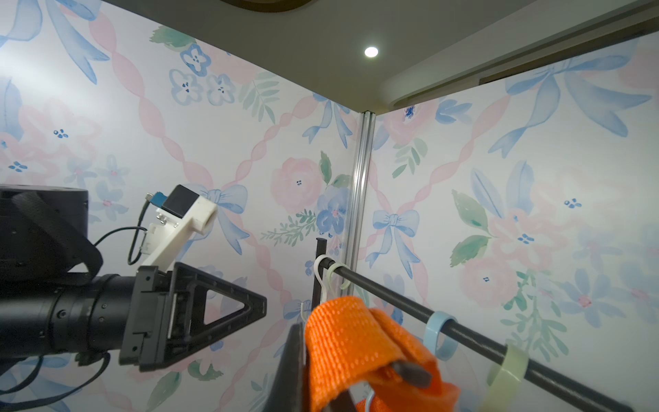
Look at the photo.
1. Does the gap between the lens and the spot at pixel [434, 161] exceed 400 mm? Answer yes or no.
Yes.
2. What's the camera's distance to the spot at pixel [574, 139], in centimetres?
34.7
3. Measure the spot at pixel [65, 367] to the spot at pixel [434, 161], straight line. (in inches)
32.4
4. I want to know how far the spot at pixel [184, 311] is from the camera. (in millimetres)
177
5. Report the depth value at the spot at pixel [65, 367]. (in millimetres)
415
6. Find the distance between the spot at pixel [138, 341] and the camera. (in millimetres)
162
